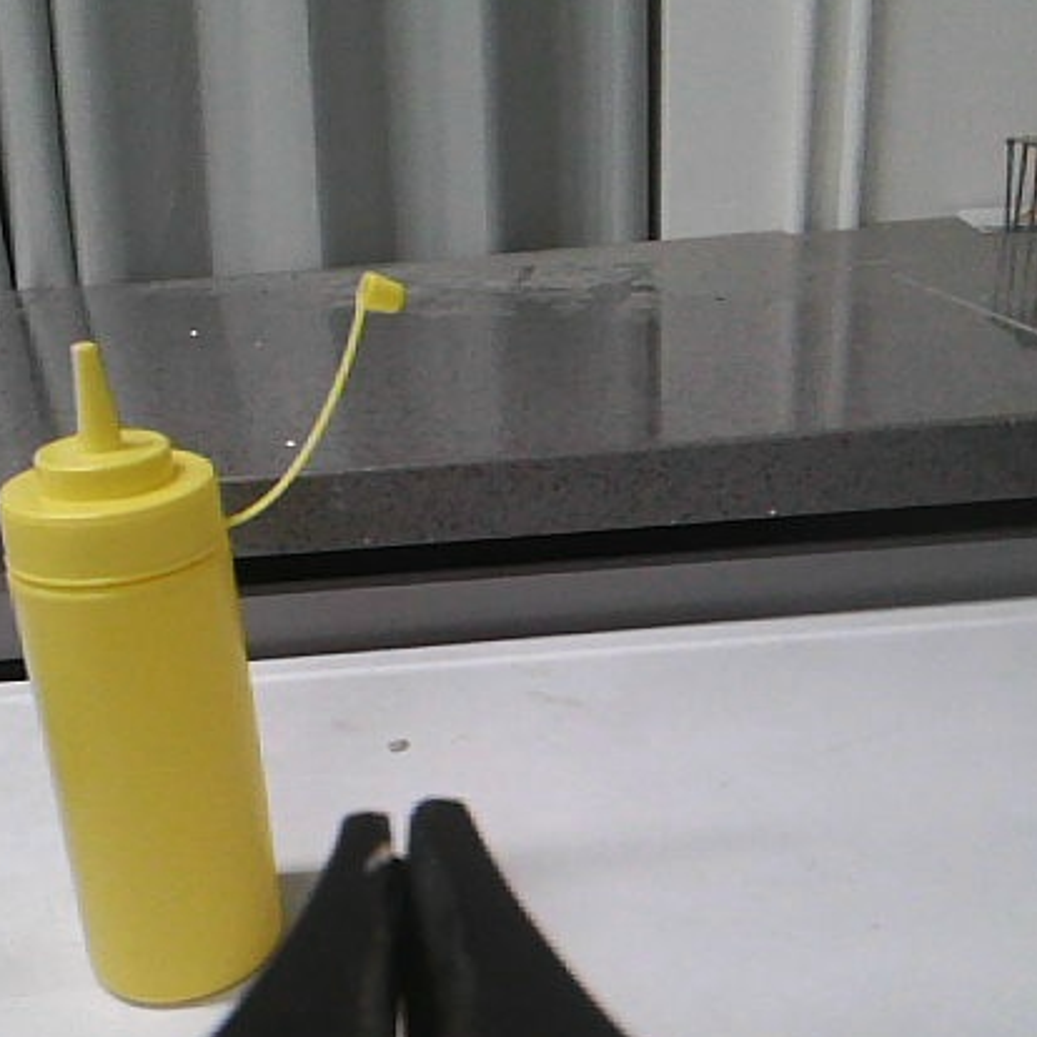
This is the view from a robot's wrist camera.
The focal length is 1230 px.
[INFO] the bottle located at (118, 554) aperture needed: 6.0 cm.
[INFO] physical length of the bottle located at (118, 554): 20.2 cm.
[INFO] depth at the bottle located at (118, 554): 32.5 cm.
